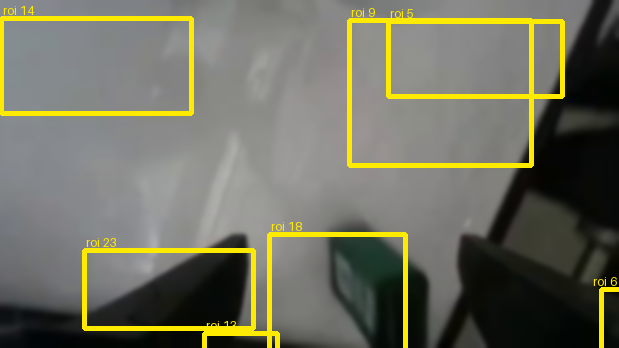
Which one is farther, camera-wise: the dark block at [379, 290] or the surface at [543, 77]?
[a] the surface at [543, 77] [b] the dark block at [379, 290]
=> [a]
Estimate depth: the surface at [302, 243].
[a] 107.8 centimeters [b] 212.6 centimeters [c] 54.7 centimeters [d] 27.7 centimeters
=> [d]
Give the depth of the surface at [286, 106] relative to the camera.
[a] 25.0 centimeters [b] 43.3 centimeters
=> [a]
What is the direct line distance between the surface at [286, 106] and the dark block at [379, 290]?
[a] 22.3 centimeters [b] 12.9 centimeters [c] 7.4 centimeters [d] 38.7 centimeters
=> [b]
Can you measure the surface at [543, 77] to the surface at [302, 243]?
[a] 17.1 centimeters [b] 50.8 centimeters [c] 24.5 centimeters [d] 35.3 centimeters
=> [c]
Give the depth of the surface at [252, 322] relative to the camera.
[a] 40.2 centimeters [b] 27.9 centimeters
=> [b]
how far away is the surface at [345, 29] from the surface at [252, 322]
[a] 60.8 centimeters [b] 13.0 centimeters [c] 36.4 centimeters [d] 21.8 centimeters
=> [d]
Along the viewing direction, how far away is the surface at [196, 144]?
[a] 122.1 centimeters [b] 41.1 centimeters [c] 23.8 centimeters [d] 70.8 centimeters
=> [c]
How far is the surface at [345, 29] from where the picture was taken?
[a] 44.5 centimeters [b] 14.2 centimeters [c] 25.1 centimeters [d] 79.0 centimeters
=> [c]
